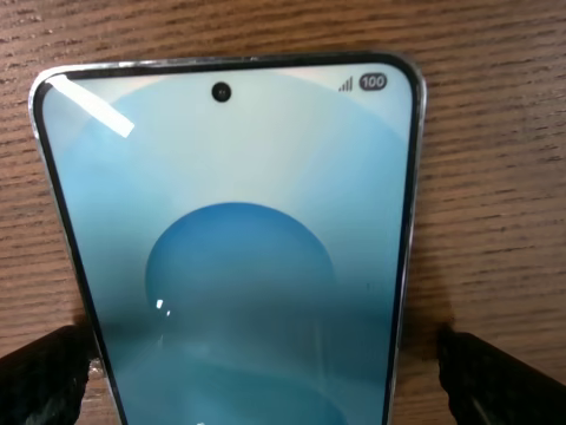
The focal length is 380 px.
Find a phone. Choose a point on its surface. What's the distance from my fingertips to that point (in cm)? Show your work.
Where the fingertips would meet: pixel (268, 349), depth ≈ 9.5 cm
Phone: pixel (232, 163), depth ≈ 7.7 cm
Forward = object depth − fingertip depth = 7.7 − 9.5 = -1.8 cm
Right of the fingertips ≈ -0.7 cm
Down from the fingertips ≈ -4.4 cm
Distance = √(forward² + right² + down²) = √((-1.8)² + (-0.7)² + (-4.4)²) = 4.8 cm
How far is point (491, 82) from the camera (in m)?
0.077
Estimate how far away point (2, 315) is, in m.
0.097
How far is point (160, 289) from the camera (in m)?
0.087
